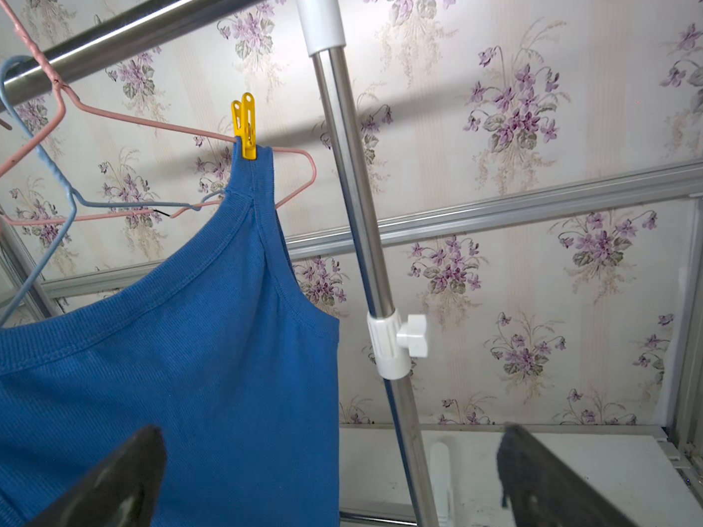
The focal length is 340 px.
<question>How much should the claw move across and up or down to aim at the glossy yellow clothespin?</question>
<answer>Shift 8.0cm to the left and 6.0cm up.</answer>
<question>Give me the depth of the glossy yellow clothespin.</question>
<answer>I'd say 30.4cm.</answer>
